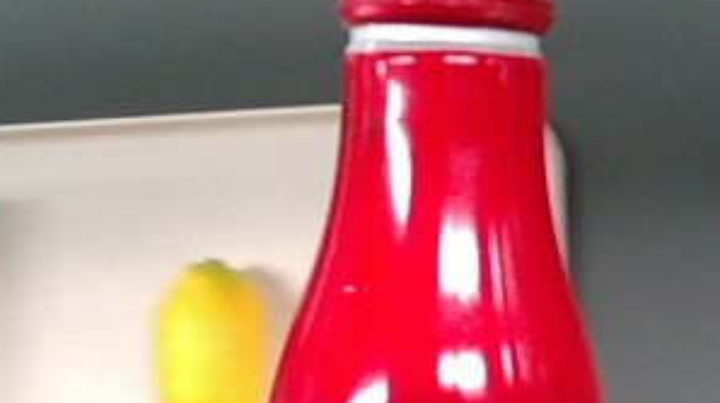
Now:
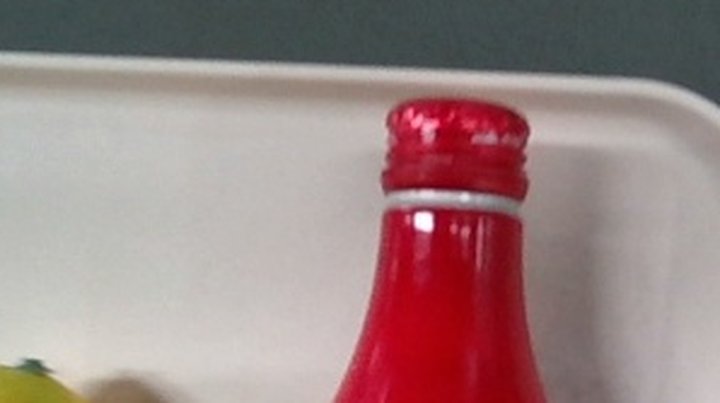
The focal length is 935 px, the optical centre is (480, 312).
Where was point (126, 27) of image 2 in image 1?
[226, 97]
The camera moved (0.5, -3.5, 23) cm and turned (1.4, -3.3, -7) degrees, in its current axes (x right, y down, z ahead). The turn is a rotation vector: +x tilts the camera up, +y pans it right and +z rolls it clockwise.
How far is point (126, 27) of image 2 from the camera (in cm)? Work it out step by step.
Same point in image 1: (226, 97)
Lens distortion: small
Corrected for the turn = (226, 97) rotated by (-1.4, 3.3, 7) degrees = (310, 98)
Parallax in x = 310 − 126 = 184 px
Pixels from centre = 310 − 480 = -170 px
Depth = (focal length × move right − pixels from centre × move ahead) ÷ parallax = (935 × 0.5 − (-170) × 23) ÷ 184 = (467.5 − (-3910)) ÷ 184 = 4377.5 ÷ 184 = 23.8 cm
